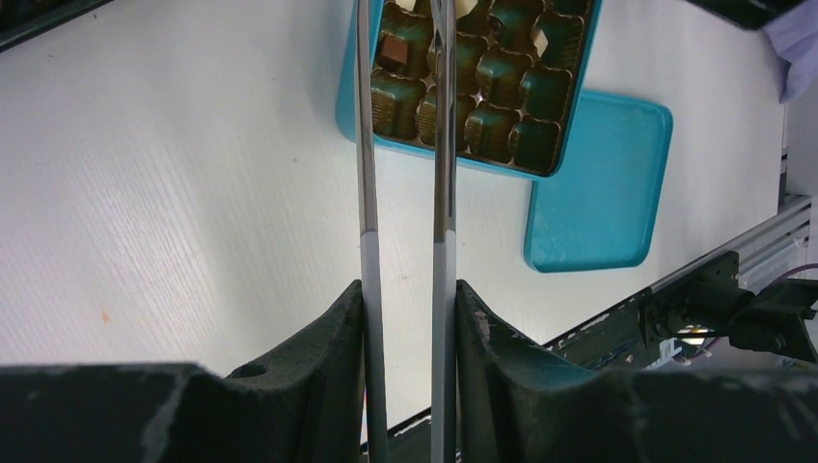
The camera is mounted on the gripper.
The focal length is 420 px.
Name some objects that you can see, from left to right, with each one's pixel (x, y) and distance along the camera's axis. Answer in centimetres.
1. blue plastic box: [344, 108]; 31.2 cm
2. brown chocolate piece: [393, 56]; 28.7 cm
3. brown chocolate tray: [519, 62]; 32.7 cm
4. blue plastic lid: [598, 211]; 45.6 cm

